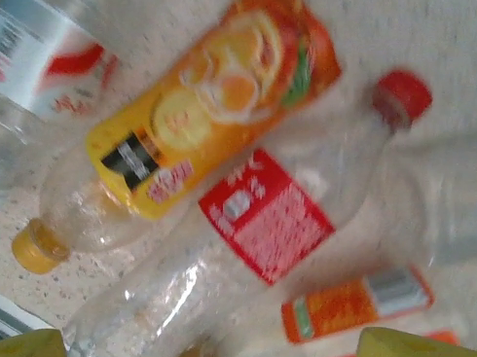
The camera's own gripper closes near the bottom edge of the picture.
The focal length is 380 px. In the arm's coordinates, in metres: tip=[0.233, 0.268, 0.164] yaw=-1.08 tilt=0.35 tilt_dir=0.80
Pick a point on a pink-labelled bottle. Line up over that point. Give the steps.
Pink-labelled bottle: at (249, 235)
Where the gripper would land: (231, 253)
Offset right in the image ≈ 0.009 m
Offset up in the image ≈ 0.008 m
Image right, in the arm's axes = (cos(yaw), sin(yaw)) = (cos(-1.08), sin(-1.08)) = (0.471, -0.882)
Image up, in the arm's axes = (-sin(yaw), cos(yaw)) = (0.882, 0.471)
Move = offset right × image right + offset up × image up = 0.009 × (0.471, -0.882) + 0.008 × (0.882, 0.471) = (0.011, -0.004) m
Goal = tip + move = (0.233, 0.268) + (0.011, -0.004) = (0.244, 0.264) m
Length of the move = √(0.011² + (-0.004)²) = 0.012 m
Lined up to begin with (within 0.02 m)? 0.012 < 0.02, so yes
